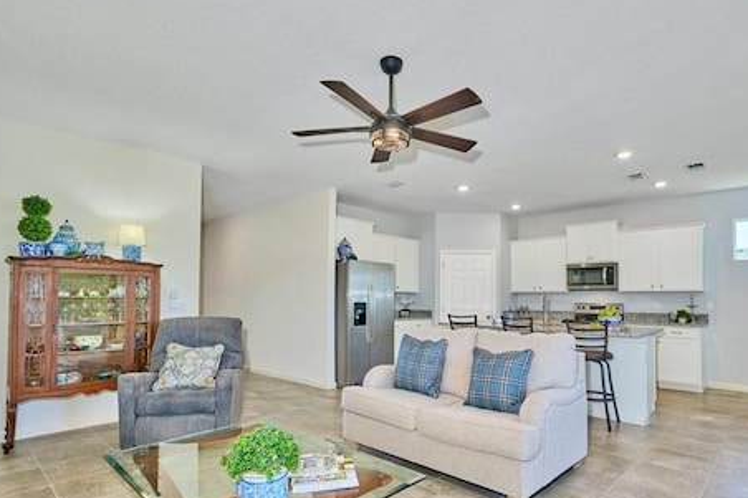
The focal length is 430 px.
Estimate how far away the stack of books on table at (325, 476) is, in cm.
194.8
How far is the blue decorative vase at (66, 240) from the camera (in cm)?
374.8
